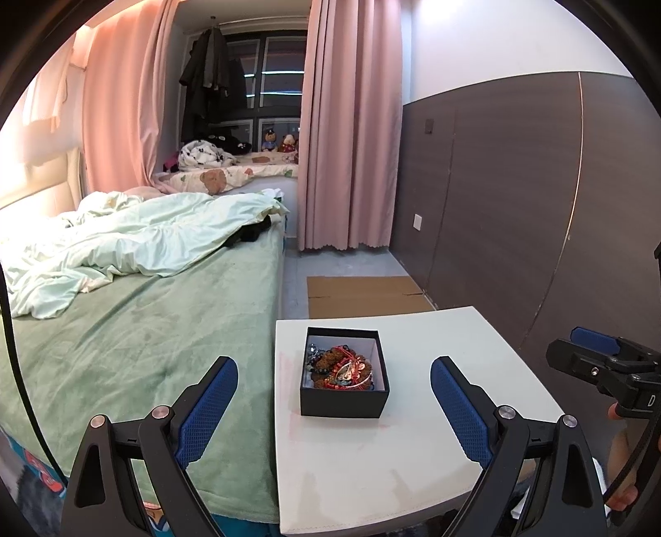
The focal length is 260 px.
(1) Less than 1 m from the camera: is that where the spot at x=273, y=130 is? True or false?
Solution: False
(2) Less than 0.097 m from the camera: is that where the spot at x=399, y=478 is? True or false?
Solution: False
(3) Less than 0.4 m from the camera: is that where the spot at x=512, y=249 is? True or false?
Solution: False
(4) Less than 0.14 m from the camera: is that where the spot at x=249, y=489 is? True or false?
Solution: False
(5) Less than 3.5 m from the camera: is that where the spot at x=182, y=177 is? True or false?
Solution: True
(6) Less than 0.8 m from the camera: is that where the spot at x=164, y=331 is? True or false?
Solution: True
